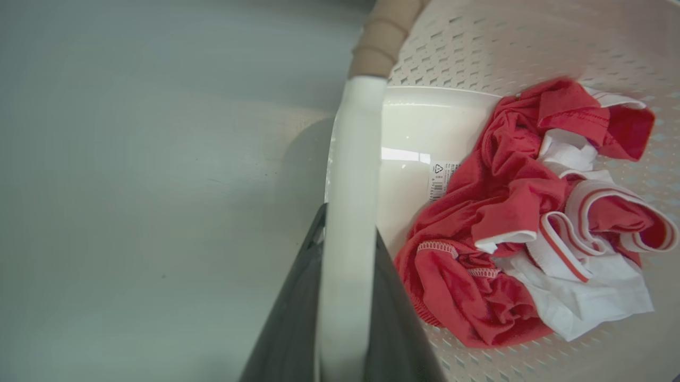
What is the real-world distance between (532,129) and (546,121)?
0.016 metres

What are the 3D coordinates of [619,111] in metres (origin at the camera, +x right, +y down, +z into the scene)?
(0.218, -0.070, 0.190)

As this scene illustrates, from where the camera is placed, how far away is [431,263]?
0.197 m

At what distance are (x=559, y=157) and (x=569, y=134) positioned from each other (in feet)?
0.064

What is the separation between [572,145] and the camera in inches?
7.50

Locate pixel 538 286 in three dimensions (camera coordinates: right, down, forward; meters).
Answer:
(0.139, 0.060, 0.178)

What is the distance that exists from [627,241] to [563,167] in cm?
7.3

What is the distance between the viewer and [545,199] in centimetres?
16.6

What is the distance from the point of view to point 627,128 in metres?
0.189

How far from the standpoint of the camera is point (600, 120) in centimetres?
18.4

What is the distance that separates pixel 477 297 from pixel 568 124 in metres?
0.150

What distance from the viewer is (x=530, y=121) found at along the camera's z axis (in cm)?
20.9

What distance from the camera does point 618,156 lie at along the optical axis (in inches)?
7.72

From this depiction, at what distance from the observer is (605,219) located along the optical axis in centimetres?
16.4

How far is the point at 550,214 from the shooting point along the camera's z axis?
16.7 cm

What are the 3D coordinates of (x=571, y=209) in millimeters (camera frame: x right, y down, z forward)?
(156, 5, 171)
